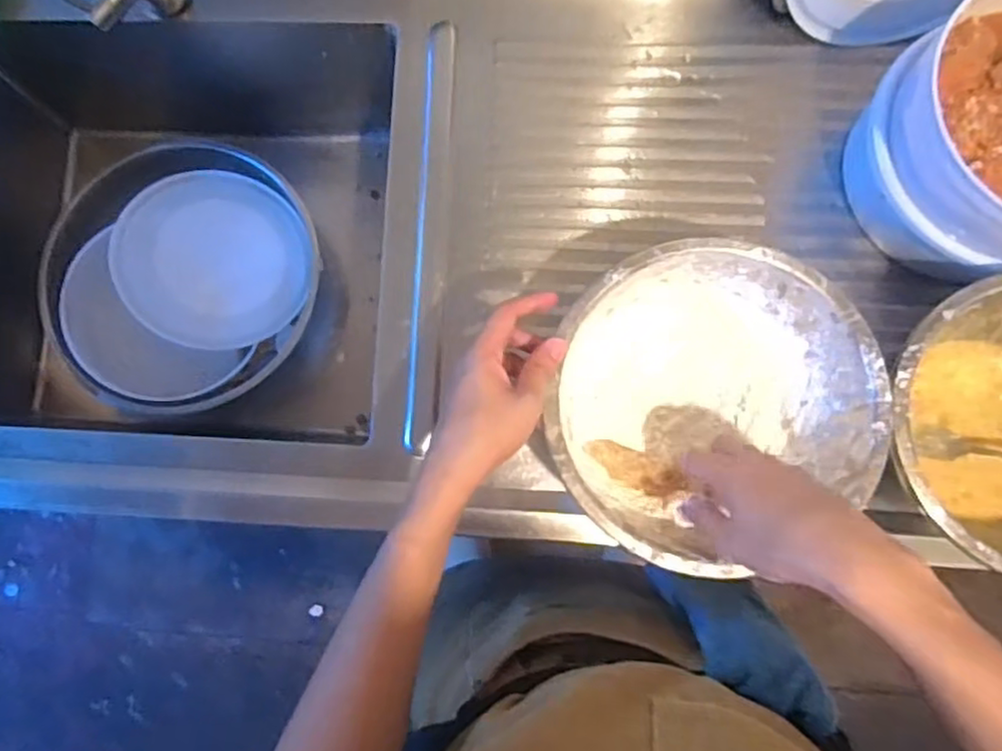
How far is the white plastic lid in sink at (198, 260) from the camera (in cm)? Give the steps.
Opposite edges: (108, 256), (315, 256)
True size: about 22.5 cm
Size in the image = 315 - 108 = 207 px
Focal length: about 670 px
Depth = focal length * true size / size in the image = 670 * 22.5 / 207 = 72.8 cm
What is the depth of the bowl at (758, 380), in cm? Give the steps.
Opposite edges: (544, 413), (892, 413)
True size: about 27.0 cm
Size in the image = 892 - 544 = 348 px
Depth = focal length * true size / size in the image = 670 * 27.0 / 348 = 52.0 cm
